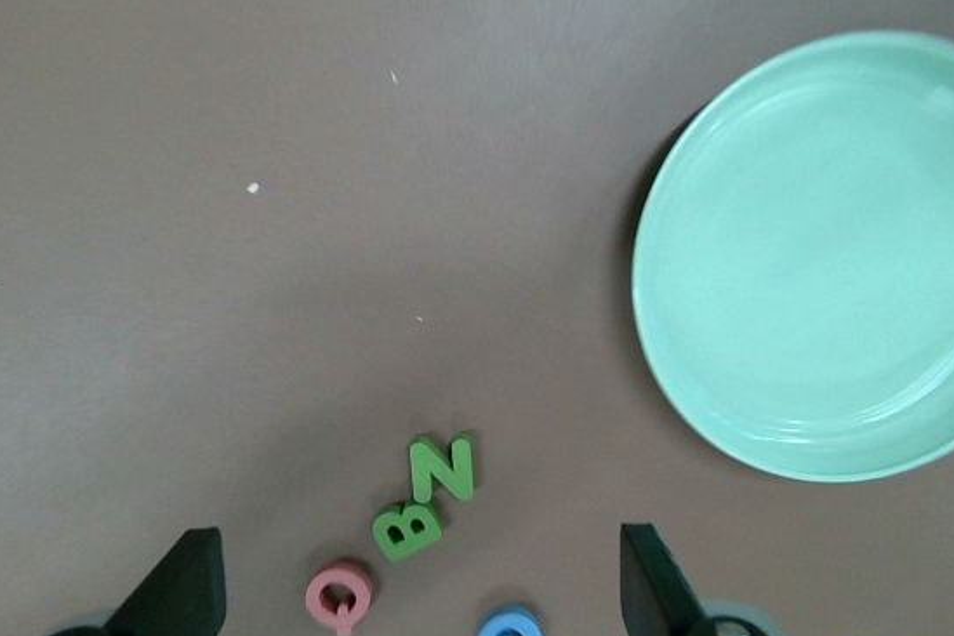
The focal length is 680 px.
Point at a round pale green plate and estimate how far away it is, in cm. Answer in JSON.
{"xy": [828, 256], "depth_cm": 31.4}
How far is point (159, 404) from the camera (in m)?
0.326
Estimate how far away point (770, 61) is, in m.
0.278
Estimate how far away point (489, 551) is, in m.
0.341
